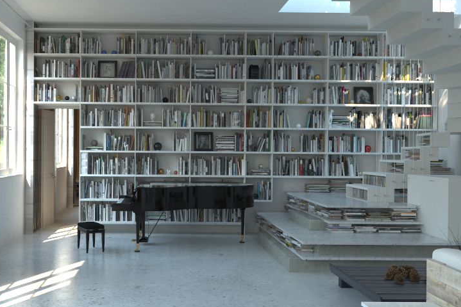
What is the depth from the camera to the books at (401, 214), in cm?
682.8
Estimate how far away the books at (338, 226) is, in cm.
670.5
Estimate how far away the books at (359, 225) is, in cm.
671.9
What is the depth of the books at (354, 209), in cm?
684.6
